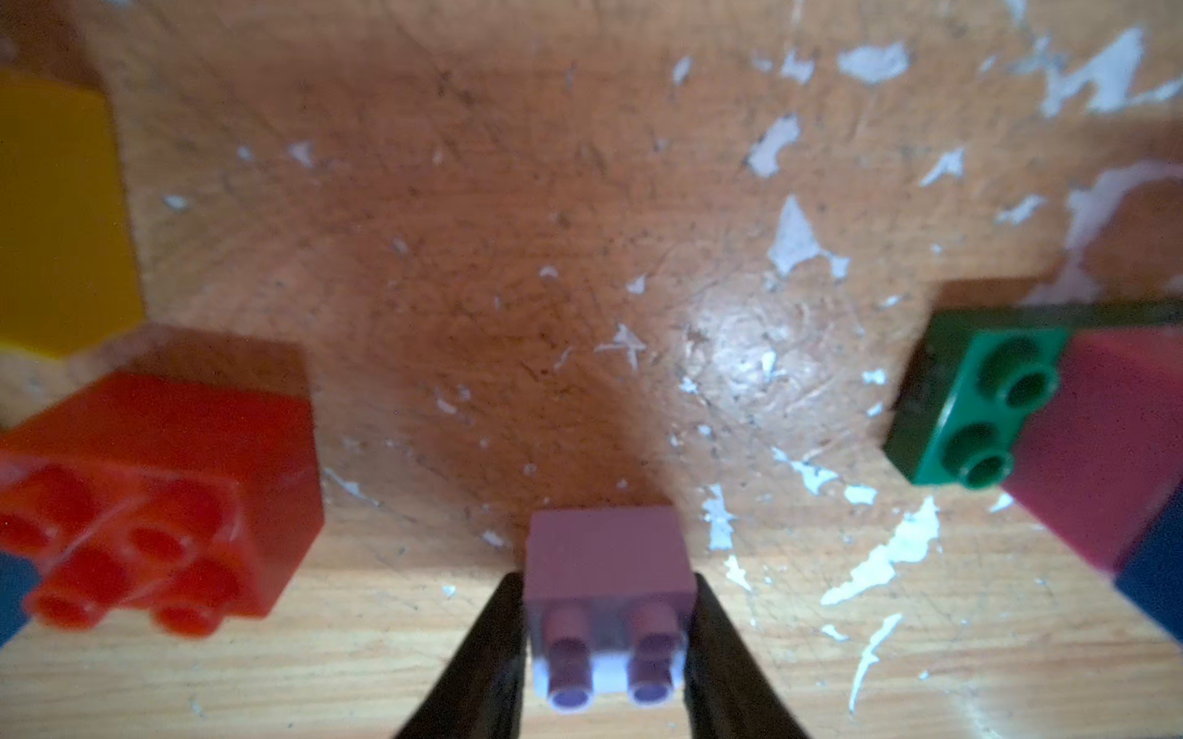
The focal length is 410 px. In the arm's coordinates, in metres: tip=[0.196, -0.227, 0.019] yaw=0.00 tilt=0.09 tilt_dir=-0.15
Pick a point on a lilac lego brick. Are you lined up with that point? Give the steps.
Lilac lego brick: pixel (610, 593)
Where the gripper would land: (597, 591)
Error right in the image ≈ 0.001 m
Error up in the image ≈ 0.020 m
Image right, in the arm's axes = (cos(yaw), sin(yaw)) = (cos(0.00), sin(0.00)) = (1.000, 0.000)
Image up, in the arm's axes = (-sin(yaw), cos(yaw)) = (0.000, 1.000)
Move = error right · image right + error up · image up = 0.001 · (1.000, 0.000) + 0.020 · (0.000, 1.000) = (0.001, 0.020) m
Goal = tip + move = (0.196, -0.227) + (0.001, 0.020) = (0.197, -0.207) m
Distance to move = √(0.001² + 0.020²) = 0.02002 m
Lined up (within 0.02 m)? 0.02002 ≥ 0.02, so no
